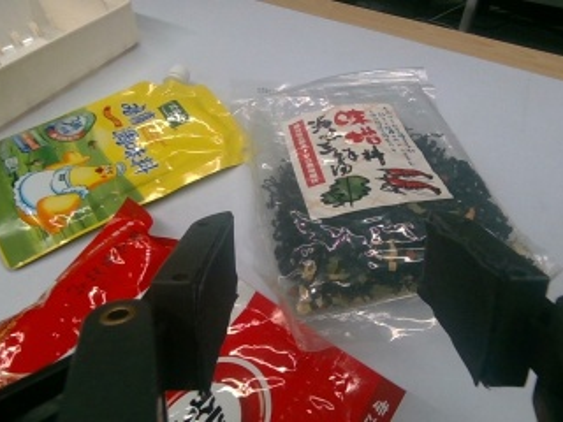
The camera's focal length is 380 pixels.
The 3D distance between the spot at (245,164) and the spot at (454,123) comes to 196 mm.
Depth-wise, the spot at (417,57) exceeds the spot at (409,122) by 105 mm.
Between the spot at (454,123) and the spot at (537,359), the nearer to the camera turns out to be the spot at (537,359).
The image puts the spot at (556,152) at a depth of 317 mm.
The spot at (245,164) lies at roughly 324 mm from the camera.
